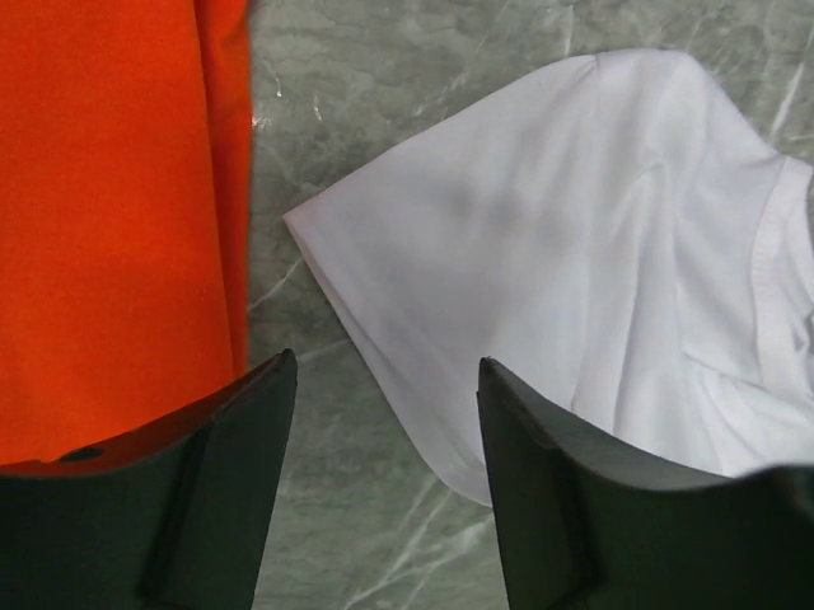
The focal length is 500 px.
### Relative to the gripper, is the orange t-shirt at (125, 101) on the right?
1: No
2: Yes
1

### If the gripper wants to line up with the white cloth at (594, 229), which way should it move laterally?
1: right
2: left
1

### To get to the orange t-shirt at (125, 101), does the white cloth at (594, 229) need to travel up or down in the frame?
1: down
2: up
2

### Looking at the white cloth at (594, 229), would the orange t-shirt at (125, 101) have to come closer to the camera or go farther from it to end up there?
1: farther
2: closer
1

